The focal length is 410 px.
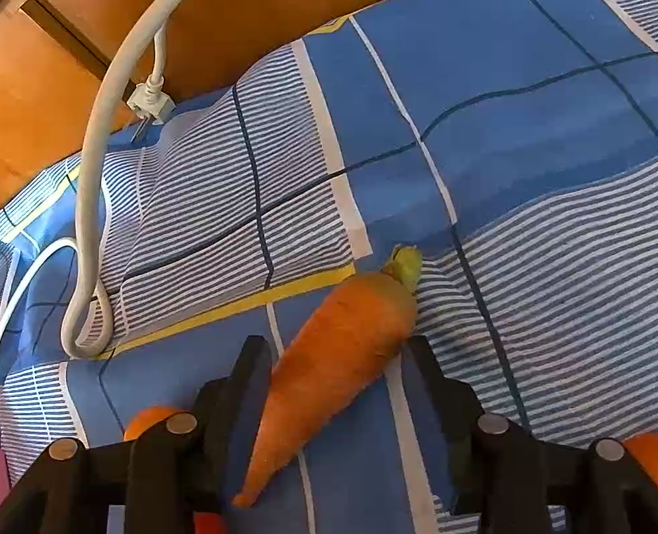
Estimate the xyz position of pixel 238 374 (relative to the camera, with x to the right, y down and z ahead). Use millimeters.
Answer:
(-22, 27, 97)

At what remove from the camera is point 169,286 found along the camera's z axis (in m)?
0.19

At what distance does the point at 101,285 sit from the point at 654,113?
0.956 feet

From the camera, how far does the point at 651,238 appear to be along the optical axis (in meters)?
0.10

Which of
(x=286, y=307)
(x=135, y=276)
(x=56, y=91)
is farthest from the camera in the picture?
(x=56, y=91)

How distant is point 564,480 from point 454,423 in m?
0.03

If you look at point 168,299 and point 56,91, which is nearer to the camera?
point 168,299

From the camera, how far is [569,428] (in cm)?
9.7

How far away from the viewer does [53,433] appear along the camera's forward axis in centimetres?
18.7

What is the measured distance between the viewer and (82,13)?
0.18 meters

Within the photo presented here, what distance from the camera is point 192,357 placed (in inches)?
6.29

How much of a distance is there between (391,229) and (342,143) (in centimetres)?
5.2

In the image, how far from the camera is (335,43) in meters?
0.20

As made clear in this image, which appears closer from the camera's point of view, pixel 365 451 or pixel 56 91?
pixel 365 451

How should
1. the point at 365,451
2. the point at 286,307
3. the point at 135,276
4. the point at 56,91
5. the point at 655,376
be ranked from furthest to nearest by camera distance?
the point at 56,91 > the point at 135,276 > the point at 286,307 > the point at 365,451 > the point at 655,376

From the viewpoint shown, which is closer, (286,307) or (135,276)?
(286,307)

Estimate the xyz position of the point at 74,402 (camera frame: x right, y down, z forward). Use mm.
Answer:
(-137, 76, 180)

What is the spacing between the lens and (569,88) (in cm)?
13.1

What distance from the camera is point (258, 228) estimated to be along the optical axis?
0.592ft

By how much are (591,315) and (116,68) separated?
15.0cm

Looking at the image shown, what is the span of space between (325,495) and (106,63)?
0.916 ft

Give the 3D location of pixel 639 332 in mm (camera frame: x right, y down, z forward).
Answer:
(94, 22, 96)

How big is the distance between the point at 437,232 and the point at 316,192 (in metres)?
0.06
